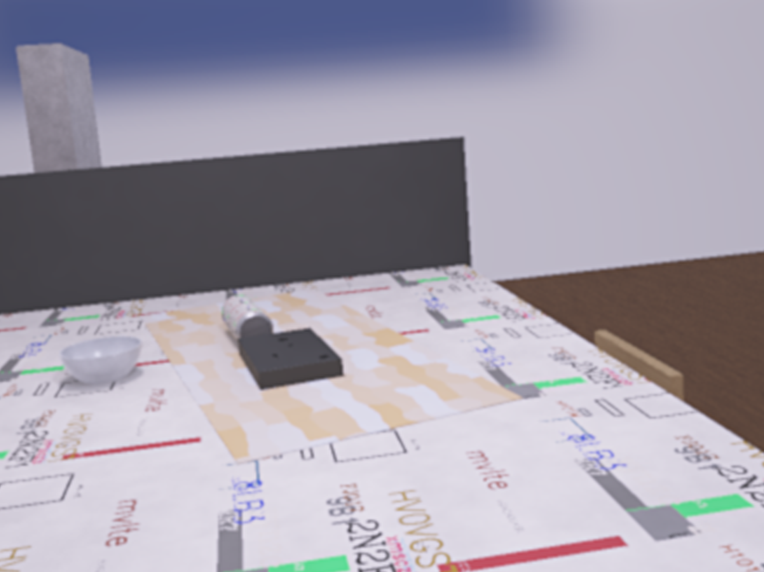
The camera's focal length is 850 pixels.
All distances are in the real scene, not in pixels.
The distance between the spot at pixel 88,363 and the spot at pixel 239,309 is 22.9 centimeters.
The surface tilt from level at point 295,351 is 0 deg.
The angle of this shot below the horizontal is 12 deg.
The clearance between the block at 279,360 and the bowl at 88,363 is 12.4 centimeters.
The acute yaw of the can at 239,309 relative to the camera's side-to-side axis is 70 deg.
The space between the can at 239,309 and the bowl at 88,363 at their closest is 12.4 centimeters.
